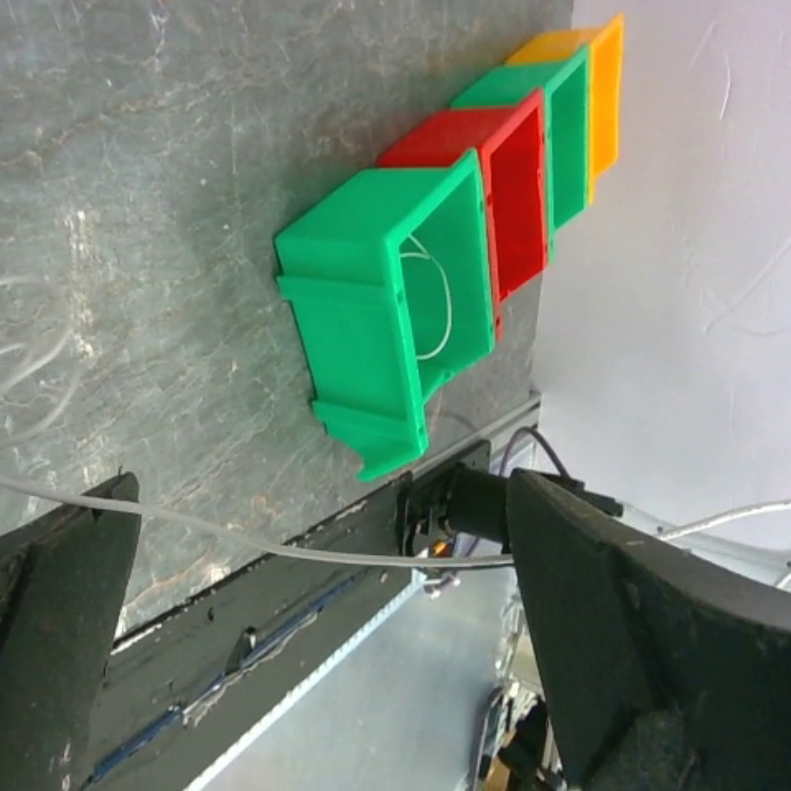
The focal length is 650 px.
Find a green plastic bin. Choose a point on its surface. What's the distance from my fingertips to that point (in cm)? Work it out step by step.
Where the fingertips would meet: pixel (319, 481), depth ≈ 14.9 cm
Green plastic bin: pixel (365, 300), depth ≈ 33.5 cm
Ahead = object depth − fingertip depth = 33.5 − 14.9 = 18.6 cm
Right of the fingertips ≈ 2.0 cm
Down from the fingertips ≈ -6.9 cm
Straight-line distance = √(ahead² + right² + down²) = √(18.6² + 2.0² + (-6.9)²) = 19.9 cm
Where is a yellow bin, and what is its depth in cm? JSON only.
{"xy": [556, 45], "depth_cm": 57.9}
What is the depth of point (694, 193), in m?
0.731
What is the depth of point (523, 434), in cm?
82.6
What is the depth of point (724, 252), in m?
0.725
